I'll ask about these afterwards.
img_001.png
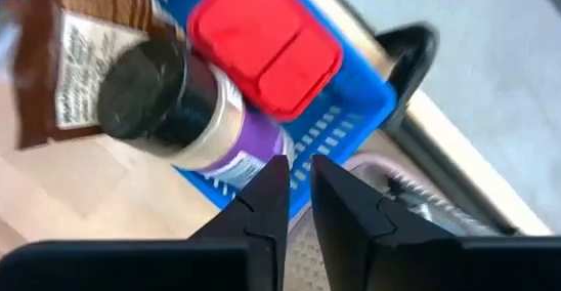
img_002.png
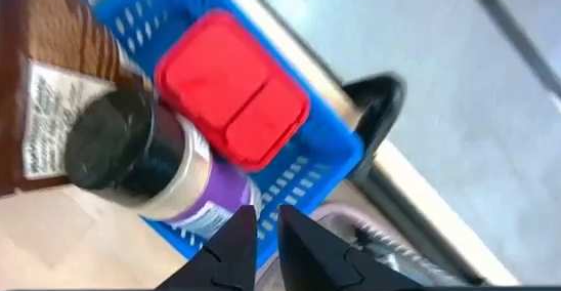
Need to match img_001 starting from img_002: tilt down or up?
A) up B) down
B)
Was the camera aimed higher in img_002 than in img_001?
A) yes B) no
A)
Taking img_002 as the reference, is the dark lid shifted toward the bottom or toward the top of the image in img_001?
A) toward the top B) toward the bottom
A)
